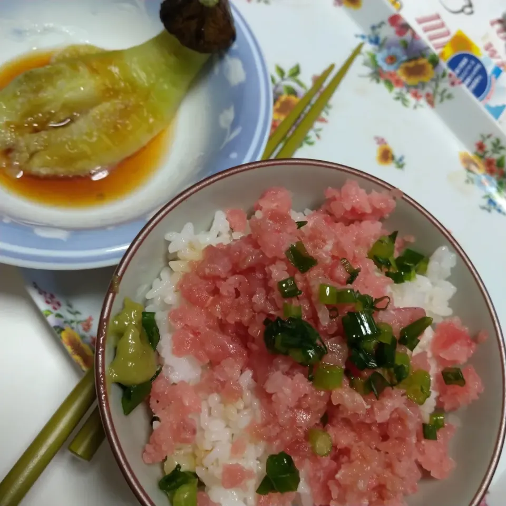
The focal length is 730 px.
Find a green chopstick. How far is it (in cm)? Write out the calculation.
Position in the image: (315, 109)
Opposite edges: (282, 157), (363, 43)
Apparent span = √((363 - 282)² + (157 - 43)²) = 140 px
Actual span ≈ 5.2 cm
Depth = focal length × actual span / apparent span = 730 × 5.2 / 140 = 27.1 cm
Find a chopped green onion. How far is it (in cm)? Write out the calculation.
Position in the image: (294, 340)
Opposite edges: (263, 323), (326, 353)
Apparent span = √((326 - 263)² + (353 - 323)²) = 70 px
Actual span ≈ 1.9 cm
Depth = focal length × actual span / apparent span = 730 × 1.9 / 70 = 19.8 cm
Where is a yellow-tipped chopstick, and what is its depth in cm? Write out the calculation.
Position in the image: (288, 150)
Opposite edges: (76, 454), (357, 46)
Apparent span = √((357 - 76)² + (454 - 46)²) = 495 px
Actual span ≈ 17.9 cm
Depth = focal length × actual span / apparent span = 730 × 17.9 / 495 = 26.4 cm
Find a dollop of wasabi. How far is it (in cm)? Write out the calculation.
Position in the image: (133, 358)
Opposite edges: (129, 386), (141, 307)
Apparent span = √((141 - 129)² + (386 - 307)²) = 80 px
Actual span ≈ 2.2 cm
Depth = focal length × actual span / apparent span = 730 × 2.2 / 80 = 20.1 cm
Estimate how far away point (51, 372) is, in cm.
23.5
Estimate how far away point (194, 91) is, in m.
0.28
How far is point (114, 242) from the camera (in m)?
0.23
